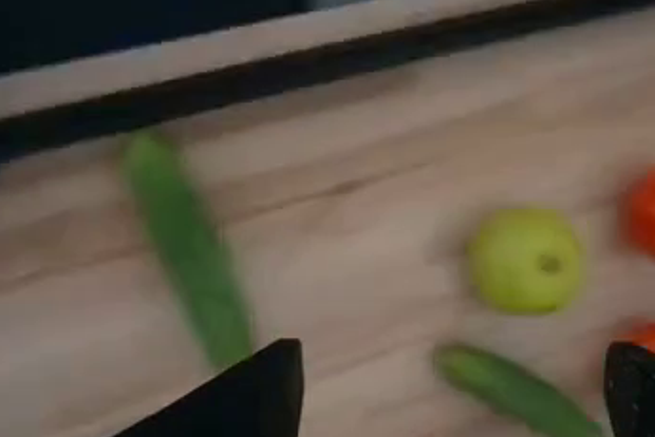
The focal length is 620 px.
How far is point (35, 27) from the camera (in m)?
0.32
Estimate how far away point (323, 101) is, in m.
0.37
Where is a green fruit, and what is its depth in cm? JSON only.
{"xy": [524, 251], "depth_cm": 36.8}
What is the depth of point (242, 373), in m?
0.09
